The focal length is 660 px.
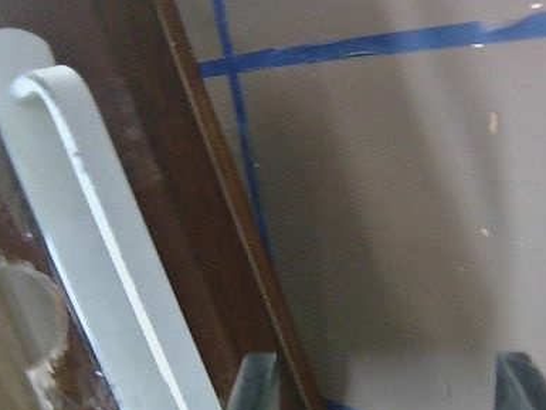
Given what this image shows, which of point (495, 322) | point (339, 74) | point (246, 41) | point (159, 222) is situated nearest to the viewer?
point (159, 222)

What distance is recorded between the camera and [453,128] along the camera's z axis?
29.9 centimetres

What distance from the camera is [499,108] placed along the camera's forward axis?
10.94 inches

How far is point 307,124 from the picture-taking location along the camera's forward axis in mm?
372

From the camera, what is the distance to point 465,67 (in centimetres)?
28.4

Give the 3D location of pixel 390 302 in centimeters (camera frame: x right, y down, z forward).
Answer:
(6.6, 5.5, 36.9)

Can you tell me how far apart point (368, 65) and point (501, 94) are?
0.242 ft

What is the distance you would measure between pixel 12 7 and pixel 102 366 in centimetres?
13.9

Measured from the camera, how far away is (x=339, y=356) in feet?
1.379

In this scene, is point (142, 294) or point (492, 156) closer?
point (142, 294)

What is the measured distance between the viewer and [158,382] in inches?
10.12

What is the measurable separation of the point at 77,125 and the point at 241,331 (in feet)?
0.711

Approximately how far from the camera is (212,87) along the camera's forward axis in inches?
16.67

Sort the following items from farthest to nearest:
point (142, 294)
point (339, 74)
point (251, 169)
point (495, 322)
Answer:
1. point (251, 169)
2. point (339, 74)
3. point (495, 322)
4. point (142, 294)

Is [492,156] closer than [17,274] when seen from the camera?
No

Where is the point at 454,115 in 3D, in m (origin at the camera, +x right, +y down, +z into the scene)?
(0.082, -0.041, 0.296)

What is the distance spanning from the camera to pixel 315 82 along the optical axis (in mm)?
357

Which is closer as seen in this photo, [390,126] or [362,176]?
[390,126]

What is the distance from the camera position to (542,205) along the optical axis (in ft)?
0.911

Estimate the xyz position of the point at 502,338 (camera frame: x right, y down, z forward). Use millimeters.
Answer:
(114, 66, 318)

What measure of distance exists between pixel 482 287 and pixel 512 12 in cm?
13.1

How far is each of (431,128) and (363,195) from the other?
0.063 meters

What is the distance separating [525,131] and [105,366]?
19.2 centimetres
